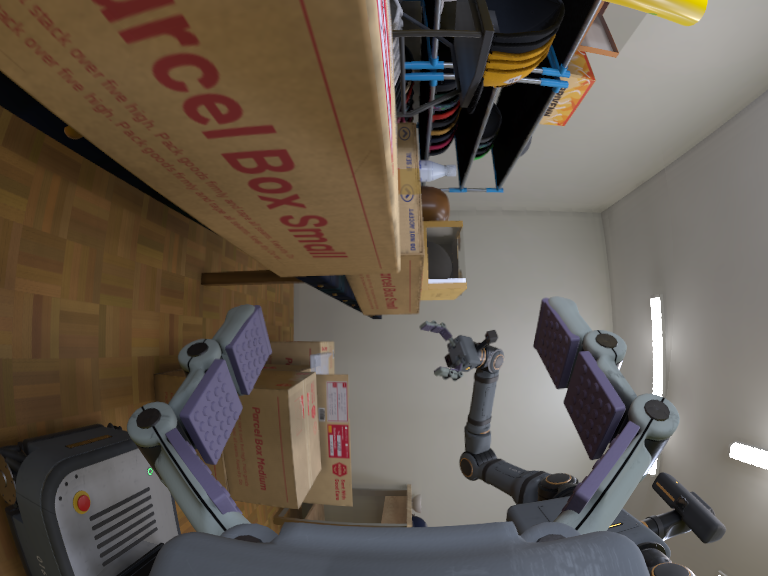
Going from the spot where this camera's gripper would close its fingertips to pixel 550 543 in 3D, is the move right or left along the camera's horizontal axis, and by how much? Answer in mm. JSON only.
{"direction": "right", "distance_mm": 18}

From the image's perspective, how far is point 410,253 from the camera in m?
0.50

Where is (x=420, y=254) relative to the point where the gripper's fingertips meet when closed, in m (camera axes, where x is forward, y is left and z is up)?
(0.357, -0.043, 0.060)

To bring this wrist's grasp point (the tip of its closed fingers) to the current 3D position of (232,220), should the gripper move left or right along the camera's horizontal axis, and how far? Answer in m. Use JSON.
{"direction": "left", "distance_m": 0.074}

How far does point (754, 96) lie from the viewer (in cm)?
88.4

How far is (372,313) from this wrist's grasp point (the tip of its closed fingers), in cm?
64.8

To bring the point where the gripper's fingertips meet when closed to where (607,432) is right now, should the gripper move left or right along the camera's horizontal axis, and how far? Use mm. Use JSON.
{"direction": "right", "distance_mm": 53}

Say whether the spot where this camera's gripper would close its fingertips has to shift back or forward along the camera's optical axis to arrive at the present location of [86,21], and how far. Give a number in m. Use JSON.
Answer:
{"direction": "back", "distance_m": 0.098}

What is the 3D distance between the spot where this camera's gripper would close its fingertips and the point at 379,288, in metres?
0.49

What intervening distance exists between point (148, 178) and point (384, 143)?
83 millimetres

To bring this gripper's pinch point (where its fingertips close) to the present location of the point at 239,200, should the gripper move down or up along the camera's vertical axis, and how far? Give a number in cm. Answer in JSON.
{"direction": "up", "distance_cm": 4.8}

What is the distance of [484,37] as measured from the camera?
0.34 meters

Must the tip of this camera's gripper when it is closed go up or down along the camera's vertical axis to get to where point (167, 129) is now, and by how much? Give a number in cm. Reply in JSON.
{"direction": "up", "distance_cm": 5.8}

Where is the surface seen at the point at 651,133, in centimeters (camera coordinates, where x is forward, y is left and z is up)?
(141.3, -135.7, 78.3)

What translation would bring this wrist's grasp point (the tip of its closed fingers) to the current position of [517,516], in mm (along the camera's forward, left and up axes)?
(409, -234, -398)

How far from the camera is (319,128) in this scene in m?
0.09

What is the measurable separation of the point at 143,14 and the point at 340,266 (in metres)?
0.20

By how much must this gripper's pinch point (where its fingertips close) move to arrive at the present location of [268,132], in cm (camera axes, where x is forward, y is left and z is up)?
(-4.8, 3.8, 5.7)

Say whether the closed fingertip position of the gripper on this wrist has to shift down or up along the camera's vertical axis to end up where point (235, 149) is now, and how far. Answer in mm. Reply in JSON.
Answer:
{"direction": "up", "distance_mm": 55}

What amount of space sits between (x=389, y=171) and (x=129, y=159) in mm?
87
